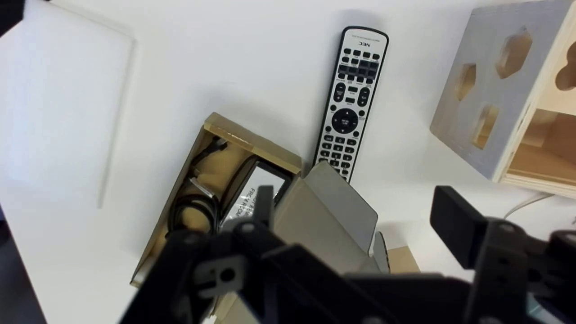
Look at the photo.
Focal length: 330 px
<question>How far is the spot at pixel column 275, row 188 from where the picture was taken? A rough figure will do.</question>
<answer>about 39 cm</answer>
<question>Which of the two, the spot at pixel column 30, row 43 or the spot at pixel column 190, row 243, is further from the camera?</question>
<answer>the spot at pixel column 30, row 43</answer>
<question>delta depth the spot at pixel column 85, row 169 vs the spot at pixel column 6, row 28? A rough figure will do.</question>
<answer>about 6 cm</answer>
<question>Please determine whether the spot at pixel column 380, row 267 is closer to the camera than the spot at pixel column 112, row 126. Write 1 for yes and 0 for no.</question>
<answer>1</answer>
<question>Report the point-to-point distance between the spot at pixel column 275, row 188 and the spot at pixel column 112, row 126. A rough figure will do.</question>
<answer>about 21 cm</answer>
